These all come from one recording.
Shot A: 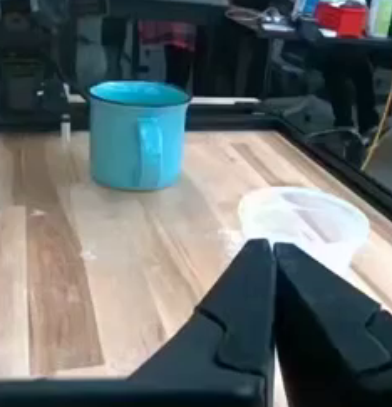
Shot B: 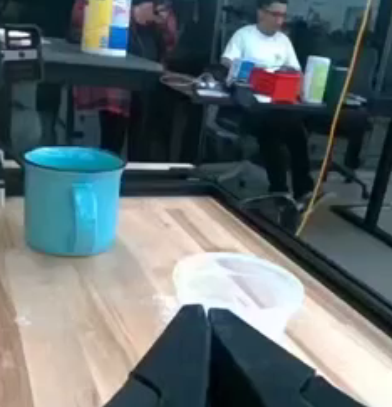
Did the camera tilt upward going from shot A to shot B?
Yes.

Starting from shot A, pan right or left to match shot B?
Right.

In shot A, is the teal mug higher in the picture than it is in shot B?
Yes.

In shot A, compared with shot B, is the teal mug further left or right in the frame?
Right.

